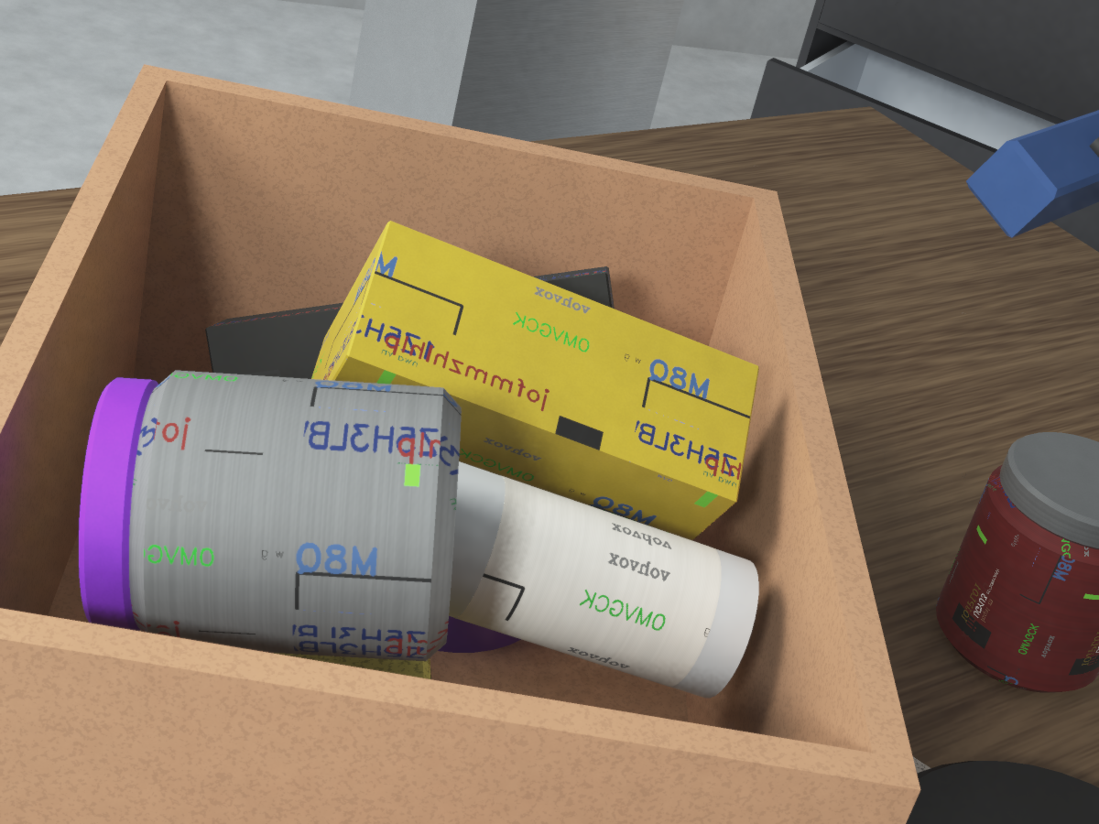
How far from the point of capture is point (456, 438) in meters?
0.55

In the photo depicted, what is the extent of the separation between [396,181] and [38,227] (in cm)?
28.4

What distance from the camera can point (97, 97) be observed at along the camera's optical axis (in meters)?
2.76

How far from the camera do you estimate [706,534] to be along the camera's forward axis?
81.9 cm

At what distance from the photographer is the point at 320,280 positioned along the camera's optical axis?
0.88 m

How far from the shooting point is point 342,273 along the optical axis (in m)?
0.87

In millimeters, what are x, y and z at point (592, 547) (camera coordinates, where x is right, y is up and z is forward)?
(15, -48, 636)

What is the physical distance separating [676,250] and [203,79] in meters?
0.23

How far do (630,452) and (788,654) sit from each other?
9.3 centimetres

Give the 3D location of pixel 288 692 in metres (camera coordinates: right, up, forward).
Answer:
(-0.073, -0.078, 0.506)

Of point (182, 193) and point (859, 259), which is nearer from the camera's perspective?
point (182, 193)

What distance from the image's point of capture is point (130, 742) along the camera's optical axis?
51.7 centimetres

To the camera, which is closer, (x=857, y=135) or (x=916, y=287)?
(x=916, y=287)

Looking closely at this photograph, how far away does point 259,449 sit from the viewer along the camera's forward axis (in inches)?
21.20

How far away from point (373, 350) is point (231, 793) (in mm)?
182

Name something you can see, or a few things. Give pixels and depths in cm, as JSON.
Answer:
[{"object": "box", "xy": [550, 382], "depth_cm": 67.0}]

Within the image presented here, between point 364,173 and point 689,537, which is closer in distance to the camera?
point 689,537

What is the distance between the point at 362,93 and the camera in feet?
7.00
